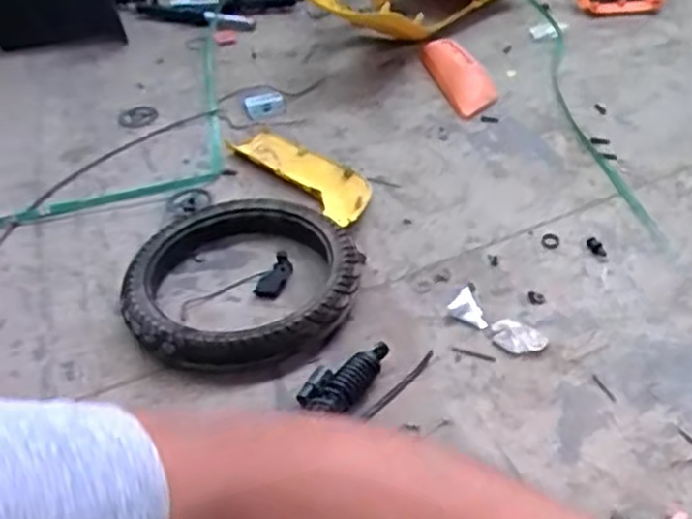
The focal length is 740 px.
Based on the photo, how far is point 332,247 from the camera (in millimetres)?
1160

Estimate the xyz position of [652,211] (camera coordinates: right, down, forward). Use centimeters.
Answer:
(52.6, -8.2, 126.5)

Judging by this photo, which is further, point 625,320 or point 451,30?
point 451,30

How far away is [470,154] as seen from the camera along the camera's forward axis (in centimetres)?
141.5

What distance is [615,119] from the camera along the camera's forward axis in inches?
57.99

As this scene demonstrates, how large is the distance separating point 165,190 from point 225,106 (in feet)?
0.996

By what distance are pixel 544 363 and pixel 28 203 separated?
2.957 feet

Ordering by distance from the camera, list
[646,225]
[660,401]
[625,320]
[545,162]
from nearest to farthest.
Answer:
1. [660,401]
2. [625,320]
3. [646,225]
4. [545,162]

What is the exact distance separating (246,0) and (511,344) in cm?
111.2

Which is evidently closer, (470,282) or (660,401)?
(660,401)

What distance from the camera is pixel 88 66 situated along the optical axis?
1.572 metres

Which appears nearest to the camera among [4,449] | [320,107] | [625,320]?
[4,449]

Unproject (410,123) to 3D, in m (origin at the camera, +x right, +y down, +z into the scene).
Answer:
(0.127, -0.266, 1.453)

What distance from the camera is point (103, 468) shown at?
265mm

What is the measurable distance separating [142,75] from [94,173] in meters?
0.275

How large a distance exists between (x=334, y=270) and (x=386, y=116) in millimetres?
488

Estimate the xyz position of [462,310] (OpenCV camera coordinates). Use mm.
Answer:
(174, 76, 1110)

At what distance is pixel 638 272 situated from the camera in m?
1.161

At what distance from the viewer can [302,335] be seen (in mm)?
1054

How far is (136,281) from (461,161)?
2.113 feet

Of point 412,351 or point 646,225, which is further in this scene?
point 646,225

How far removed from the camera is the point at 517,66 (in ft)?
5.330

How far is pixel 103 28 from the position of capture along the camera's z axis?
1591mm
